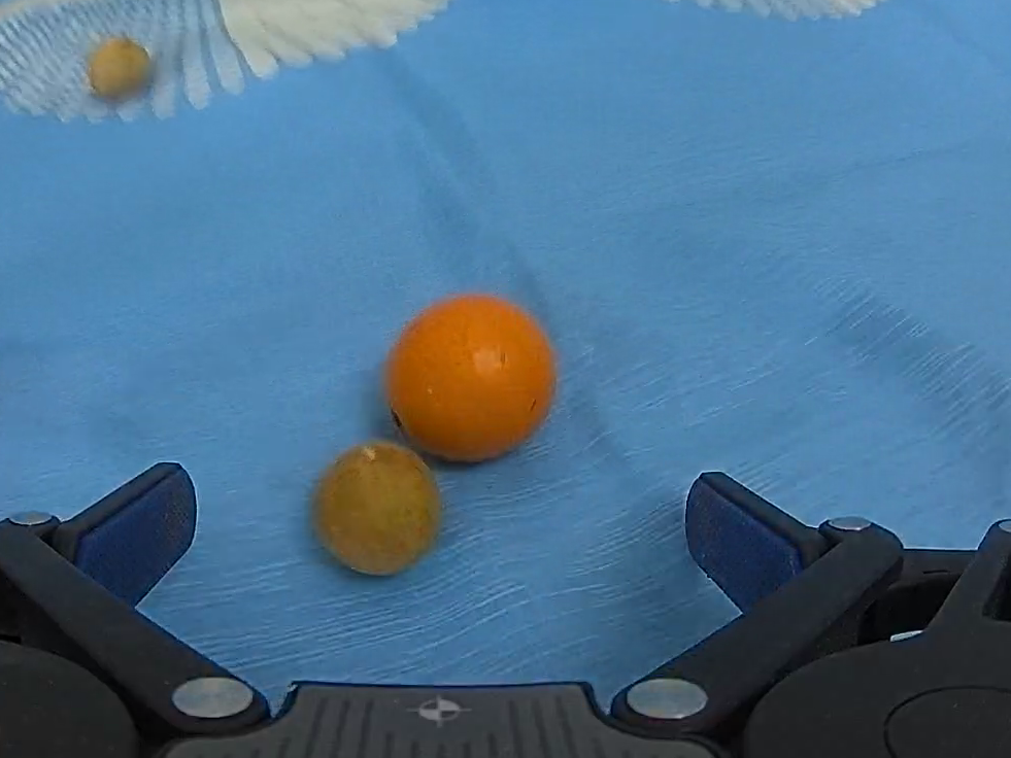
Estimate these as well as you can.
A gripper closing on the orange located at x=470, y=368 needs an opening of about 1.4in.
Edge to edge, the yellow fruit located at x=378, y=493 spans 1.0in.
